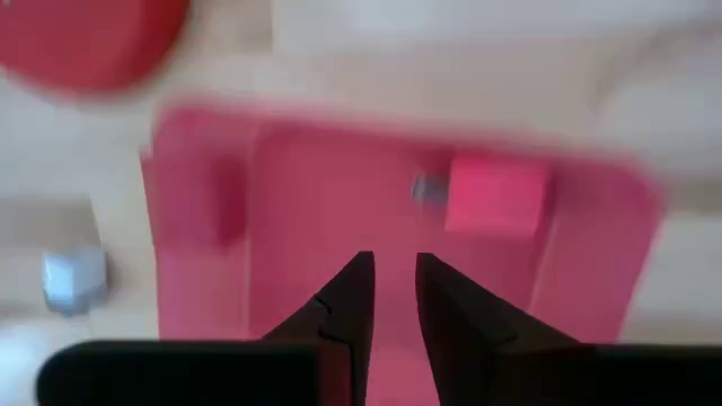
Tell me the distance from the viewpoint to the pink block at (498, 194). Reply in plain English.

The depth of the pink block at (498, 194) is 15.3 cm.

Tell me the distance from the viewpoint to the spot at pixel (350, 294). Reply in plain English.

The depth of the spot at pixel (350, 294) is 7.6 cm.

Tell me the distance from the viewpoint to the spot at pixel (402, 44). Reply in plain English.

The depth of the spot at pixel (402, 44) is 18.1 cm.

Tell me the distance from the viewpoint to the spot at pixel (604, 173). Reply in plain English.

The depth of the spot at pixel (604, 173) is 17.5 cm.

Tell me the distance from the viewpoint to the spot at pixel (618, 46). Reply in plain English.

The depth of the spot at pixel (618, 46) is 16.1 cm.

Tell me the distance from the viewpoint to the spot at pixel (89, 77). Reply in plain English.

The depth of the spot at pixel (89, 77) is 19.6 cm.

